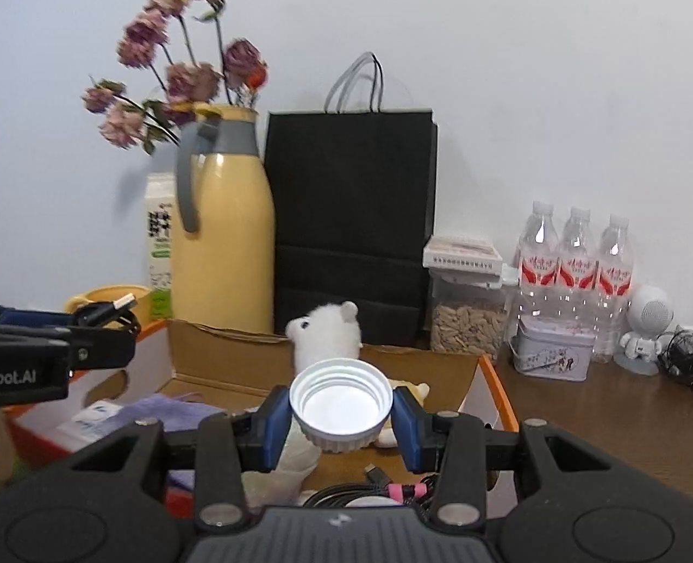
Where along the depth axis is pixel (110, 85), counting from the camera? 57.4 cm
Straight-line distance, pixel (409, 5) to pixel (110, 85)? 53.8 cm
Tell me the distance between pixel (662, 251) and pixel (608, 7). 42.6 cm
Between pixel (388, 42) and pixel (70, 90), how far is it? 85.6 cm
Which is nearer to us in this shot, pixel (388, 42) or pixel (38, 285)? Pixel (388, 42)
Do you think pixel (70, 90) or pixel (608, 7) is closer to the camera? Pixel (608, 7)
